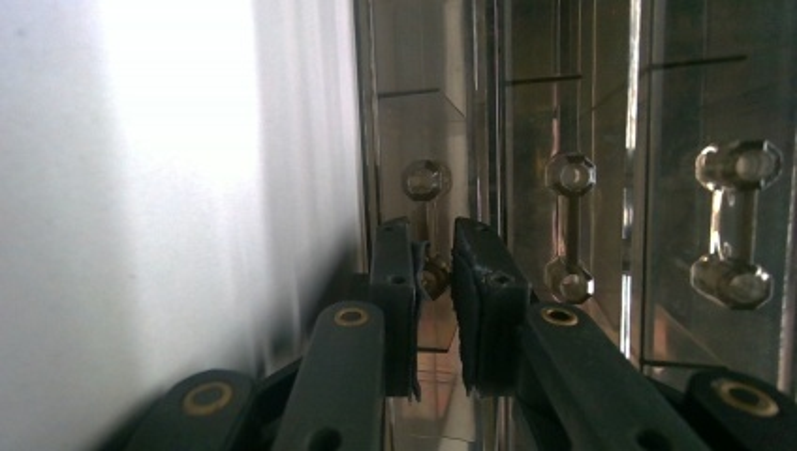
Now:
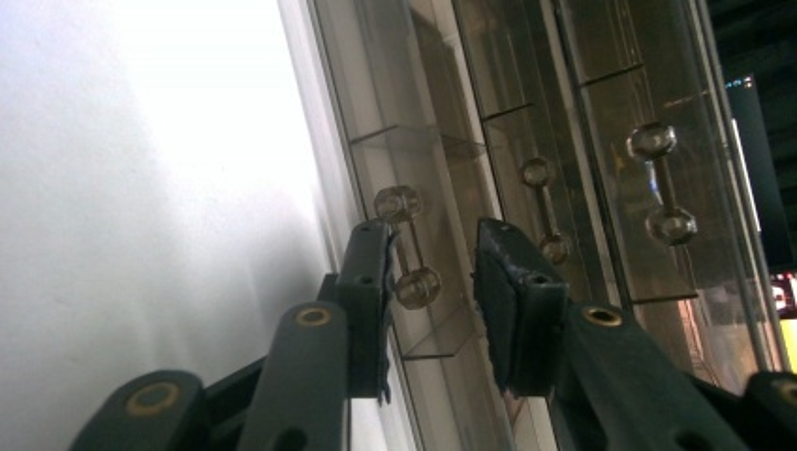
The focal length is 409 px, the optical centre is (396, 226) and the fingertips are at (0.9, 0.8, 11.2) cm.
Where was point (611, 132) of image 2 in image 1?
[687, 138]
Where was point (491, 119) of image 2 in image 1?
[516, 85]
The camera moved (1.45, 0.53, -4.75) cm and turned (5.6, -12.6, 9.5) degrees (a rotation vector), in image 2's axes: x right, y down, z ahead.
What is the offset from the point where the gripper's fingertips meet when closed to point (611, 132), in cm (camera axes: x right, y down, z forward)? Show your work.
In image 1: (687, 138)
Lens distortion: small
With the camera's turn undone = (687, 138) rotated by (-5.6, 12.6, -9.5) degrees = (819, 102)
Shift in x = 819 - 611 = 208 px
Pixels from centre = 819 - 396 = 423 px
Depth = (focal length · move right - pixels from centre · move ahead) / shift = (409 · 1.45 - 423 · (-4.75)) / 208 = (593.05 - (-2009.25)) / 208 = 2602.3 / 208 = 12.5 cm
Right of the camera = (x - centre x) · depth / focal length = (611 - 396) · 12.5 / 409 = 6.6 cm
Down from the camera = (y - centre y) · depth / focal length = (132 - 226) · 12.5 / 409 = -2.9 cm
Offset = (right, down, depth) - fingertips = (6.6, -2.9, 12.5) - (0.9, 0.8, 11.2) = (5.7, -3.7, 1.3) cm
Would the fingertips close on that exact spot? no
